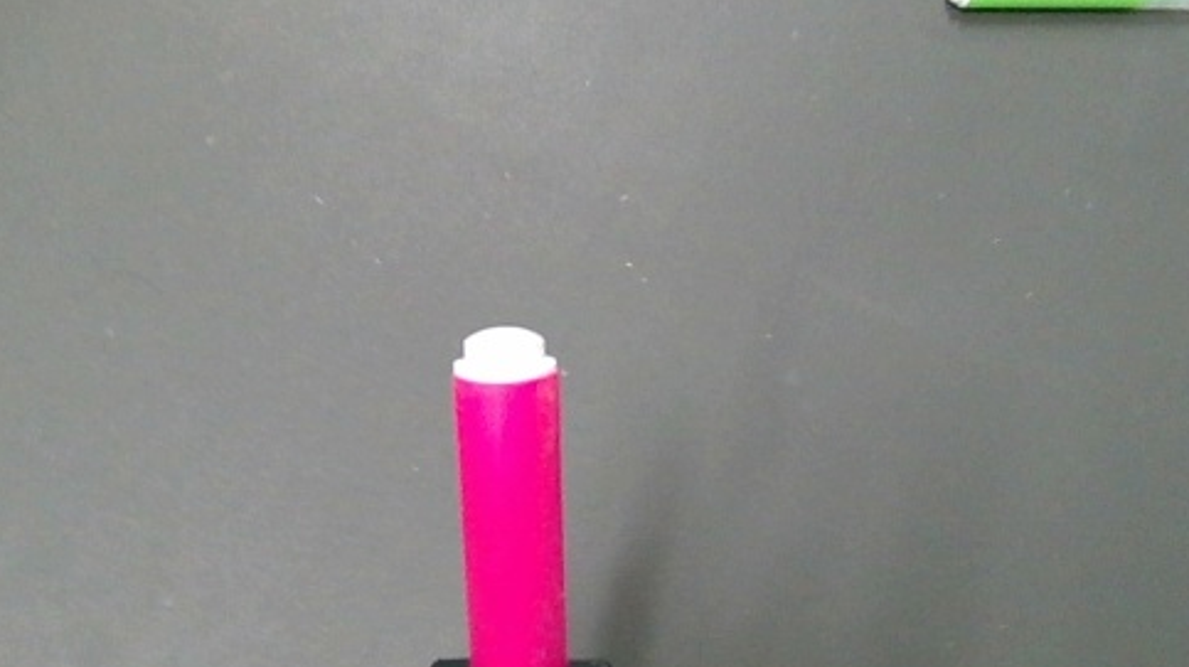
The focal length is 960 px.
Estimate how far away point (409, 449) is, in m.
0.313
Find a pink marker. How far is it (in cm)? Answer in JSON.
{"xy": [508, 377], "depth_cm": 13.9}
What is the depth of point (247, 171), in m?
0.337
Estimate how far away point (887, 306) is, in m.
0.364
